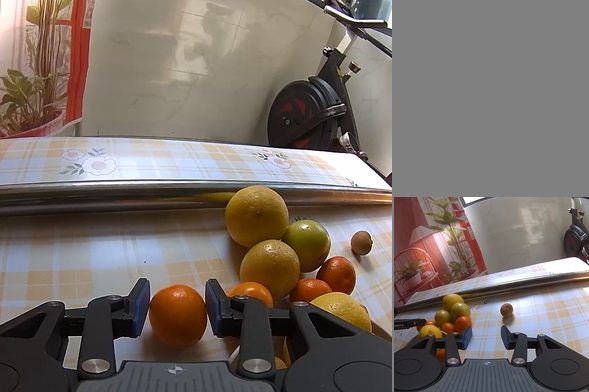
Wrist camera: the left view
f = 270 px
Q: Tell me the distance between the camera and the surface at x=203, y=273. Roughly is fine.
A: 0.21 metres
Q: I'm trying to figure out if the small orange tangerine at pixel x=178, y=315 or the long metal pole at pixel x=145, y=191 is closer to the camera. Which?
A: The small orange tangerine
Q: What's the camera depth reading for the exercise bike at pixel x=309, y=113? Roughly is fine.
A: 1.16 metres
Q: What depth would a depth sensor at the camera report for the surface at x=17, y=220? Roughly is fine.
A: 0.20 metres
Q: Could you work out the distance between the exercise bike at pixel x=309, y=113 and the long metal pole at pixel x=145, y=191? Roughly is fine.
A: 1.16 metres
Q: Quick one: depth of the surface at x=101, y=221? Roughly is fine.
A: 0.22 metres
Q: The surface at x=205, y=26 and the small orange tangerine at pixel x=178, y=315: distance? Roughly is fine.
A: 1.33 metres
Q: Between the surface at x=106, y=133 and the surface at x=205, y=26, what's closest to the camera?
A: The surface at x=205, y=26
